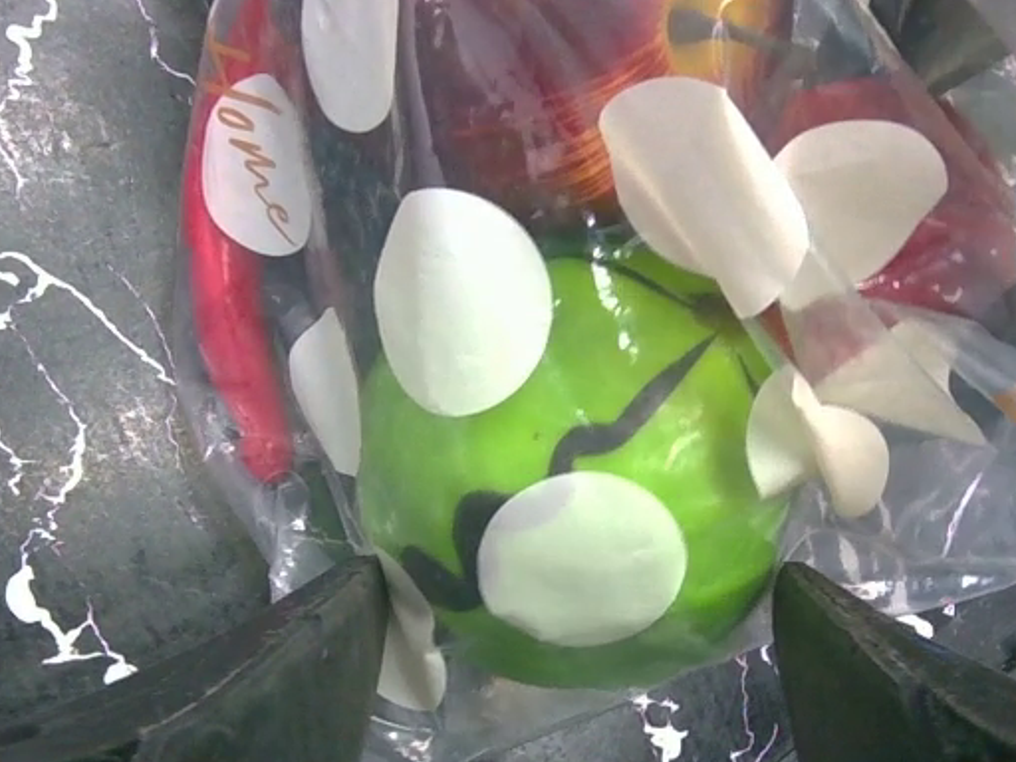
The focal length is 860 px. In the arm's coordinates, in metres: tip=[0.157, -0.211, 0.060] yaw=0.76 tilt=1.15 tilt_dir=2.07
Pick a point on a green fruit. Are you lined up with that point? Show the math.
Green fruit: pixel (649, 342)
Spot straight below the gripper: (576, 580)
Gap right in the image ≈ -0.013 m, ignoring height (the point only appears right of the landing spot because of the viewpoint)
Gap up in the image ≈ 0.027 m
Image right, in the arm's axes = (cos(yaw), sin(yaw)) = (cos(0.76), sin(0.76)) = (0.725, 0.689)
Image up, in the arm's axes = (-sin(yaw), cos(yaw)) = (-0.689, 0.725)
Move = gap right · image right + gap up · image up = -0.013 · (0.725, 0.689) + 0.027 · (-0.689, 0.725) = (-0.028, 0.011) m
Goal = tip + move = (0.157, -0.211) + (-0.028, 0.011) = (0.129, -0.200) m
Distance to move = √((-0.028)² + 0.011²) = 0.030 m
Lined up (within 0.02 m)? 0.030 ≥ 0.02, so no
